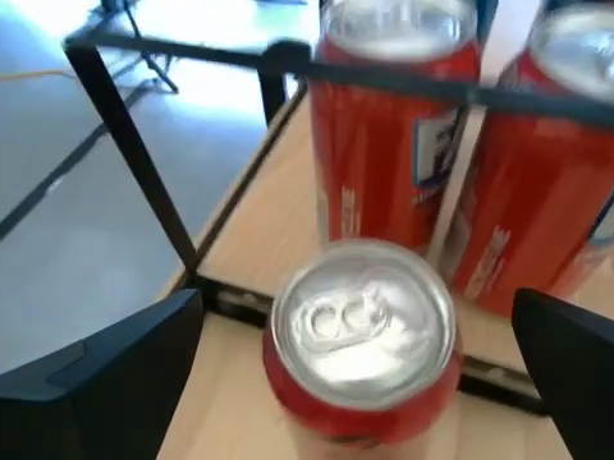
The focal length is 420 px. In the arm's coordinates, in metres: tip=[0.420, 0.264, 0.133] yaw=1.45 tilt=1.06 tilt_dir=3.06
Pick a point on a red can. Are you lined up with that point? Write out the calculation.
Red can: pixel (362, 335)
Going straight down, the gripper lands at: (350, 334)
Gap right in the picture: about 0.004 m
Gap up in the picture: about 0.000 m
Picture right, in the arm's axes = (cos(yaw), sin(yaw)) = (cos(1.45), sin(1.45)) = (0.121, 0.993)
Picture up, in the arm's axes = (-sin(yaw), cos(yaw)) = (-0.993, 0.121)
Move = gap right * picture right + gap up * picture up = 0.004 * (0.121, 0.993) + 0.000 * (-0.993, 0.121) = (0.000, 0.004) m
Goal = tip + move = (0.420, 0.264) + (0.000, 0.004) = (0.420, 0.268) m
Distance to move = sqrt(0.000^2 + 0.004^2) = 0.004 m
Lined up (within 0.02 m)? 0.004 < 0.02, so yes
